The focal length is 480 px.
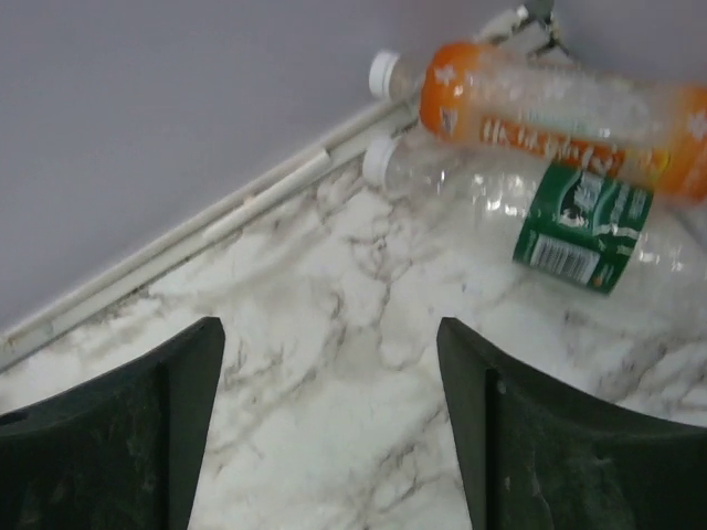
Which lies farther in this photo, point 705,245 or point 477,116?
point 477,116

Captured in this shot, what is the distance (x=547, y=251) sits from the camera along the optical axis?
0.26m

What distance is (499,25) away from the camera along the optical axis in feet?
1.23

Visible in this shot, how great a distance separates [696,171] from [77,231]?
396 mm

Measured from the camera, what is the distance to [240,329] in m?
0.35

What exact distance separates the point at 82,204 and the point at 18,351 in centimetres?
16.4

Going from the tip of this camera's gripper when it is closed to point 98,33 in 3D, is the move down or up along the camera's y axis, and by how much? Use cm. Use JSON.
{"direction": "up", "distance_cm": 13.8}

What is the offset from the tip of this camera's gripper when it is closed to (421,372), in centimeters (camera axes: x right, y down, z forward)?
(5.2, 5.0, 16.0)

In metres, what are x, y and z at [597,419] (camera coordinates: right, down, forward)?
(0.036, 0.023, 0.071)

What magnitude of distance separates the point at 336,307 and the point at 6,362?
0.29 m

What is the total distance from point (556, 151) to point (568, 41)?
0.15m

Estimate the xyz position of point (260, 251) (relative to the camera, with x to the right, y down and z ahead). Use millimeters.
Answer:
(-71, -10, 366)

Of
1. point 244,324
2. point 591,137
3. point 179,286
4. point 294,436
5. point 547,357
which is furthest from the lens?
point 179,286

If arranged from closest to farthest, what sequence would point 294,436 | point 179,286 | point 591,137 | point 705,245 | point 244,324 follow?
point 705,245
point 591,137
point 294,436
point 244,324
point 179,286

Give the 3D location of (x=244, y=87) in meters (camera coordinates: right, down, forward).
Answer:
(-0.072, -0.116, 0.314)

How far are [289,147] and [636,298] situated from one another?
0.864ft

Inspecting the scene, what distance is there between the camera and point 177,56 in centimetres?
27.3

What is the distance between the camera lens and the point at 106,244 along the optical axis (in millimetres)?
377

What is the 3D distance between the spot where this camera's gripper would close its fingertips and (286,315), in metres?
0.20

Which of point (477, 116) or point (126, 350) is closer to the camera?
point (477, 116)

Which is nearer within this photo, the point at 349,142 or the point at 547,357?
the point at 547,357

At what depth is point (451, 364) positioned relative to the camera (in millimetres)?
129

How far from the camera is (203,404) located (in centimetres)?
12.3

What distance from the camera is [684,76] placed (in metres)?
0.29

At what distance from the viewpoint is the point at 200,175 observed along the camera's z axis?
1.186 feet

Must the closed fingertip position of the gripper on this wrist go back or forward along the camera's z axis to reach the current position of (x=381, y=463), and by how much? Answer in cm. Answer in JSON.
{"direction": "forward", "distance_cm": 15.0}

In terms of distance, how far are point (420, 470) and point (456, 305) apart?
106 millimetres
